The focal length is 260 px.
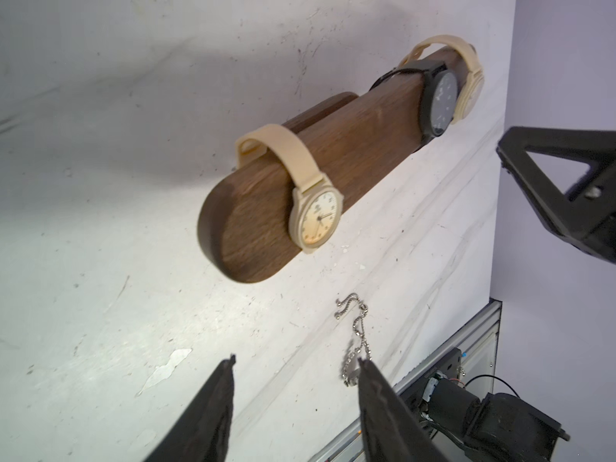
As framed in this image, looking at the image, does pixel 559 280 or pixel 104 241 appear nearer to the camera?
pixel 104 241

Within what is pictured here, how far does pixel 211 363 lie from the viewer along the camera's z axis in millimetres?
199

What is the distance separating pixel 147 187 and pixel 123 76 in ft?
0.195

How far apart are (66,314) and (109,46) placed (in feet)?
0.469

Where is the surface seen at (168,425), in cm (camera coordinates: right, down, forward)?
(-10.1, 13.1, 18.5)

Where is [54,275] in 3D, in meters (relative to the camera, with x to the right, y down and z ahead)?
(-0.139, 0.023, 0.137)

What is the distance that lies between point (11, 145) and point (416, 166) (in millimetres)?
359

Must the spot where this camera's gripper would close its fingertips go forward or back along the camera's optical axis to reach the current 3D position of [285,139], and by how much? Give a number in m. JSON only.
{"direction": "forward", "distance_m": 0.023}

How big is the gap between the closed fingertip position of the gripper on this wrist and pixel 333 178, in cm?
8.8

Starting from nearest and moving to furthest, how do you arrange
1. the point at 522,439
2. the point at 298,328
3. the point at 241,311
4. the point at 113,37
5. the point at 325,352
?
the point at 113,37
the point at 241,311
the point at 298,328
the point at 325,352
the point at 522,439

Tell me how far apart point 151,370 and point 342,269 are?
18.3 cm

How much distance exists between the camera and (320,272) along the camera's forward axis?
25.7 centimetres

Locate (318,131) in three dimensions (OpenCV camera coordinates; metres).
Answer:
(0.005, -0.048, 0.132)

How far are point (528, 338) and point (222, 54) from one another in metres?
0.761

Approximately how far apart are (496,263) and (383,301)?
0.440m

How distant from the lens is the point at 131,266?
0.158 meters

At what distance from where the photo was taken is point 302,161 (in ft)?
0.386

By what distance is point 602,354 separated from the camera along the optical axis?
0.502 metres

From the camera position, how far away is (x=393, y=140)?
0.167 metres

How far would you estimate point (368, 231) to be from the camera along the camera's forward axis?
0.965 feet

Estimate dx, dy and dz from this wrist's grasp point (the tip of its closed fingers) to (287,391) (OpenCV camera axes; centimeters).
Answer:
(-1.7, 9.5, 15.5)

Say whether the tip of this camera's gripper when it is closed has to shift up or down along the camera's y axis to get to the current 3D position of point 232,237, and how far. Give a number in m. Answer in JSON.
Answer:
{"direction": "up", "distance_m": 0.047}

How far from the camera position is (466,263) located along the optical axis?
0.470 metres

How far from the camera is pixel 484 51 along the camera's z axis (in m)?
0.409

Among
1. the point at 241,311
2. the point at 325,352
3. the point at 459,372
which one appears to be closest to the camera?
the point at 241,311

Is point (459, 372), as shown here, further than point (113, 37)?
Yes

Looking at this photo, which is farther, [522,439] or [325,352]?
[522,439]
